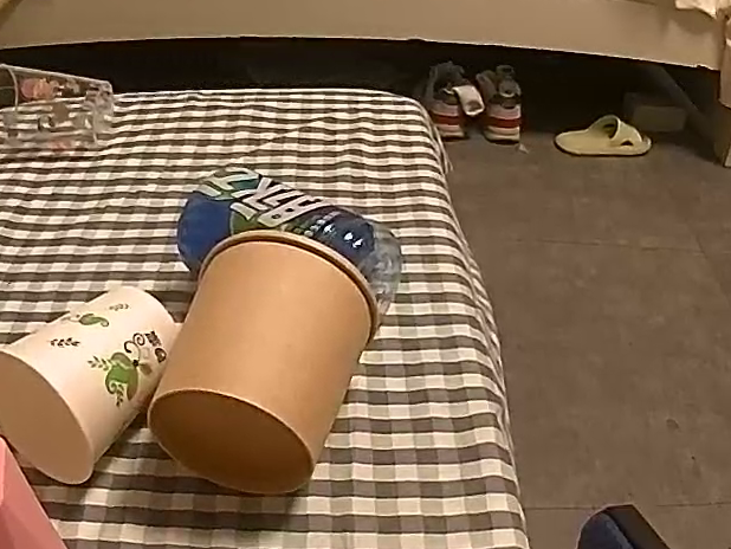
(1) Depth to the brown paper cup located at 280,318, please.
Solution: ~30.0cm
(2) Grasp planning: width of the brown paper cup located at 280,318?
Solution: ~7.3cm
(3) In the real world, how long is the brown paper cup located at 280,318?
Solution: ~11.4cm
